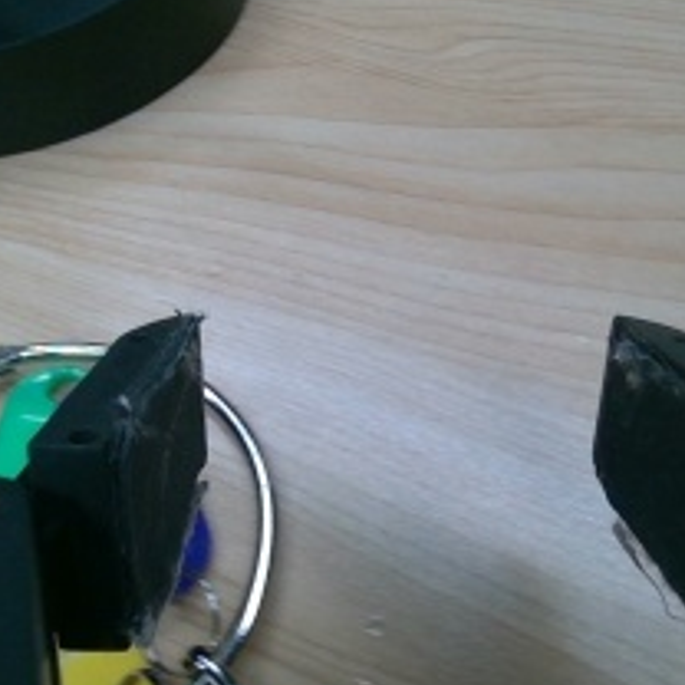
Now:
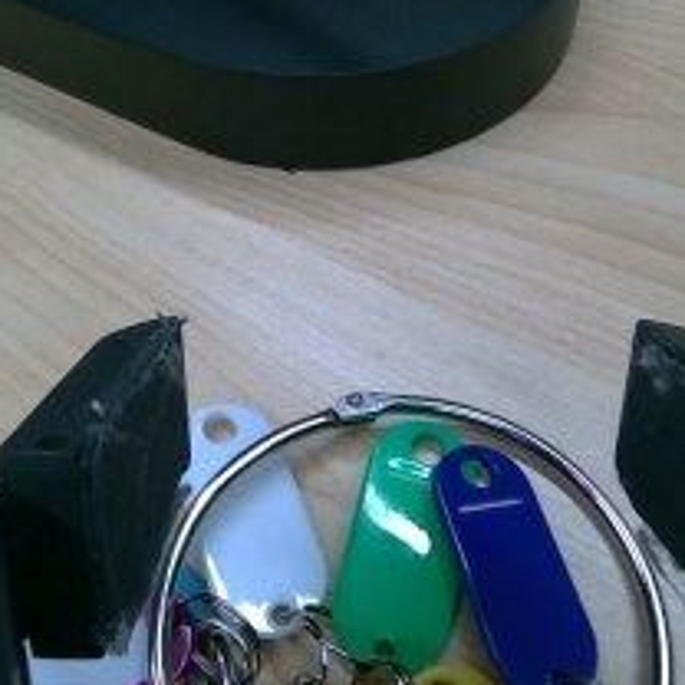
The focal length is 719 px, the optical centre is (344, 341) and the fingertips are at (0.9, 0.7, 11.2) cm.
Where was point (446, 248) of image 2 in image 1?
[109, 209]
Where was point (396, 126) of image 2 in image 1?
[67, 103]
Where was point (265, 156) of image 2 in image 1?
out of view
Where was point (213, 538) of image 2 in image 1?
out of view
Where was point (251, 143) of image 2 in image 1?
out of view
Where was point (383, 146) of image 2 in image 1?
[57, 125]
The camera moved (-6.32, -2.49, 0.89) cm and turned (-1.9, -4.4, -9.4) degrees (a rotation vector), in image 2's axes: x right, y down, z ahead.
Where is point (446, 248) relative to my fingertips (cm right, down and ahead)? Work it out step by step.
Same point in image 1: (109, 209)
Lens distortion: small
With the camera's turn undone = (109, 209) rotated by (1.9, 4.4, 9.4) degrees = (193, 155)
Shift in x = 193 − 446 = -253 px
Pixels from centre = 193 − 344 = -151 px
Depth = (focal length × move right − pixels from centre × move ahead) ÷ shift = (719 × (-6.32) − (-151) × 0.89) ÷ (-253) = (-4544.08 − (-134.39)) ÷ (-253) = -4409.69 ÷ (-253) = 17.4 cm
Right of the camera = (x − centre x) × depth ÷ focal length = (446 − 344) × 17.4 ÷ 719 = 2.5 cm
Down from the camera = (y − centre y) × depth ÷ focal length = (248 − 341) × 17.4 ÷ 719 = -2.3 cm
From the fingertips = (right, down, depth) − fingertips = (2.5, -2.3, 17.4) − (0.9, 0.7, 11.2) = (1.6, -3.0, 6.2) cm
If I closed now, would that point be between the fingertips? no
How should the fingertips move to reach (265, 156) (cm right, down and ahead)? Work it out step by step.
Same point in image 1: out of view, so can't triangulate
Depth by eye ≈ 18.7 cm
Right of the camera = (x − centre x) × depth ÷ focal length = (265 − 344) × 18.7 ÷ 719 = -2.1 cm
Down from the camera = (y − centre y) × depth ÷ focal length = (156 − 341) × 18.7 ÷ 719 = -4.8 cm
From the fingertips = (right, down, depth) − fingertips = (-2.1, -4.8, 18.7) − (0.9, 0.7, 11.2) = (-3.0, -5.5, 7.5) cm
If I closed now, would that point be between the fingertips? no
